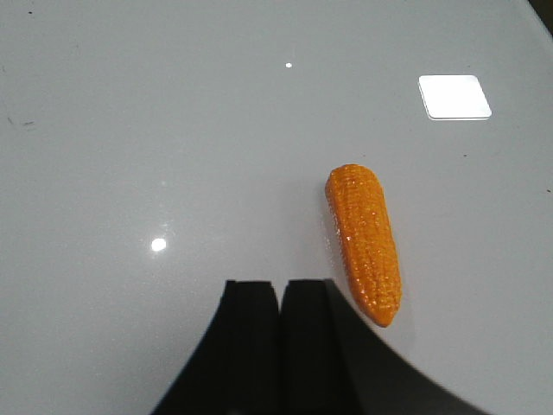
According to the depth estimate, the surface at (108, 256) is 359 millimeters from the camera.
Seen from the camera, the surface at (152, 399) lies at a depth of 294 millimeters.
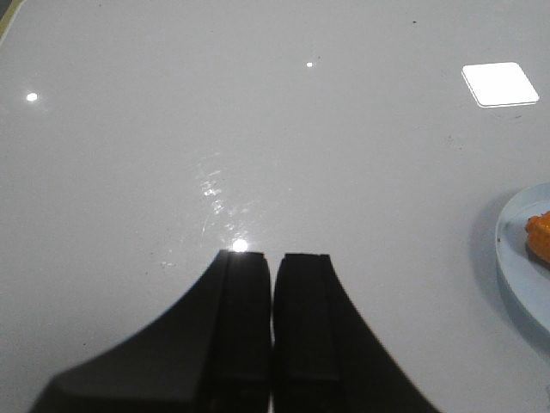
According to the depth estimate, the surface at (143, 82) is 569 millimeters from the camera.
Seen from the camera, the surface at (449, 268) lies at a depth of 390 millimeters.
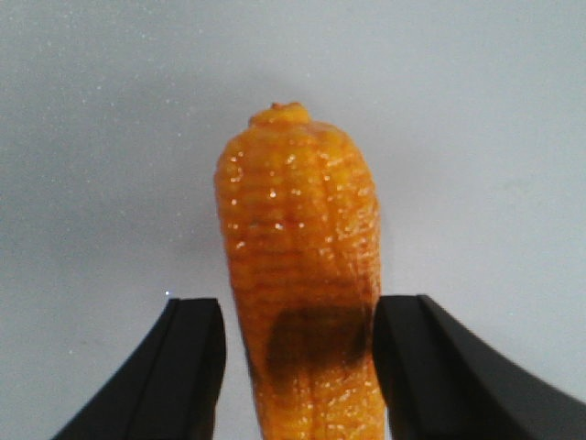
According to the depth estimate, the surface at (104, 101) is 148 millimeters from the camera.
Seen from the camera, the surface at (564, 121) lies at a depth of 164 millimeters.
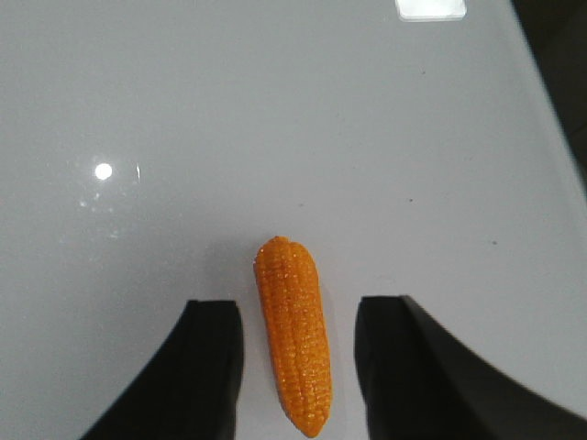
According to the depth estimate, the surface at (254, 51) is 455 millimeters from the camera.
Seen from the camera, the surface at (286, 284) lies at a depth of 327 millimeters.
